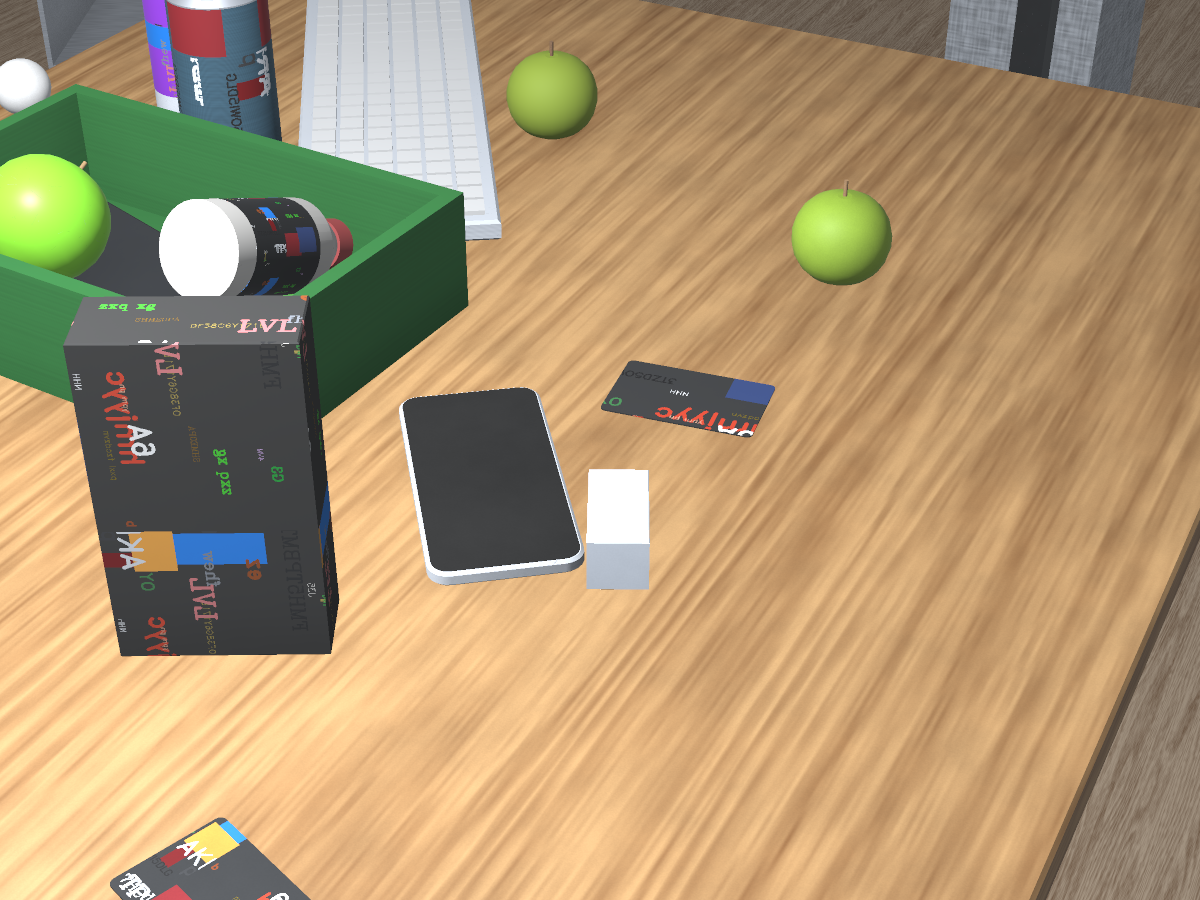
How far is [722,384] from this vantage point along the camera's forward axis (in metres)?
1.046

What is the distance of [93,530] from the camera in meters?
0.934

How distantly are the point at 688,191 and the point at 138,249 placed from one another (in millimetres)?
364

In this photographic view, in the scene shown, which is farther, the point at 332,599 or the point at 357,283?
the point at 357,283

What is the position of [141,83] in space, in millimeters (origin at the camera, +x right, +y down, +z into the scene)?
(-340, -272, 1388)

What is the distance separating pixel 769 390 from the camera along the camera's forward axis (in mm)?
1041

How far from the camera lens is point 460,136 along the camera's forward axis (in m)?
1.274

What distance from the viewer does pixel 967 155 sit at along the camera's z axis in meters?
1.291

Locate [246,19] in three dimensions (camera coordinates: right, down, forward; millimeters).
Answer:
(-228, -278, 1208)

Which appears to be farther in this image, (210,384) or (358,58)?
(358,58)

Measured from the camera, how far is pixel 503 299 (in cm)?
112.5

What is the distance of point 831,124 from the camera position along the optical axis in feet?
4.370

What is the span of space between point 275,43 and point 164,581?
28.65 inches

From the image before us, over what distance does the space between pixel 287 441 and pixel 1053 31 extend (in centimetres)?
189.4

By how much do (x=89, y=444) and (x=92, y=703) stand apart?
0.122 m

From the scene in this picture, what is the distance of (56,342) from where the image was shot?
3.316 ft

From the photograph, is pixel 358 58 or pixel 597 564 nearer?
pixel 597 564
